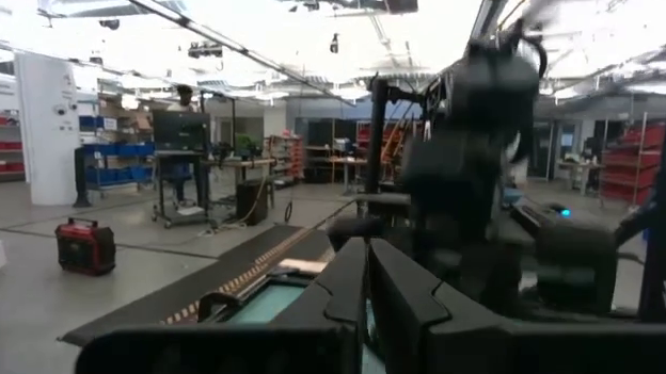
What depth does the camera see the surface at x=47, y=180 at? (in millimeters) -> The depth is 4817 mm.
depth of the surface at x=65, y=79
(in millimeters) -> Maybe 4914 mm.
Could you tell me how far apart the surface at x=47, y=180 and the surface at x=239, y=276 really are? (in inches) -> They're about 152 in apart.
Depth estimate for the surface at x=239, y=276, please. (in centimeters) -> That's 283 cm.
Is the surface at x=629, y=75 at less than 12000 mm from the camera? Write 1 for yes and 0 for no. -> 1
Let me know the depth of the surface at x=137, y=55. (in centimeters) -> Looks like 530 cm.
